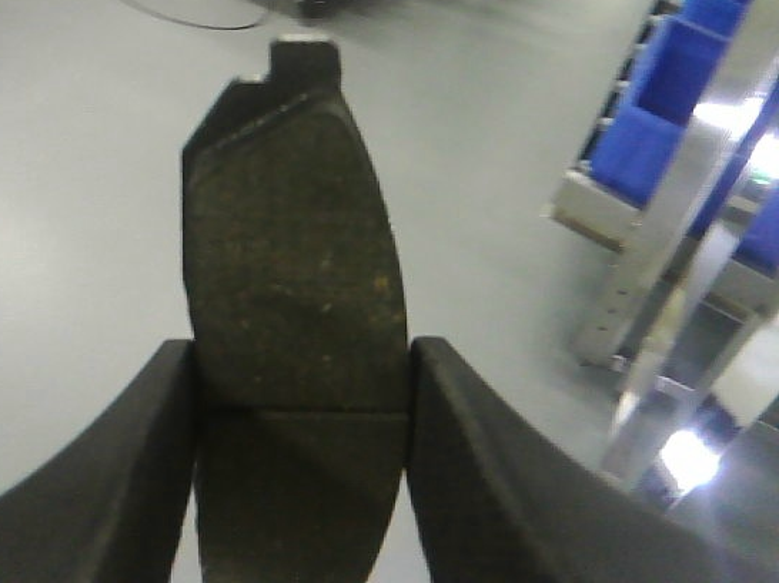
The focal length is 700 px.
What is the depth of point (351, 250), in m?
0.113
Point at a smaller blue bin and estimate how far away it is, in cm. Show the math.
Pixel: (631, 156)
Edge pixels: (613, 190), (695, 25)
Size in pixels = √((695 − 613)² + (190 − 25)²) = 184 px
True size ≈ 31.6 cm
Depth = focal length × true size ÷ size in pixels = 700 × 31.6 ÷ 184 = 120.2 cm
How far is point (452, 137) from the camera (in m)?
1.816
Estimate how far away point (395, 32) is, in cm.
218.0
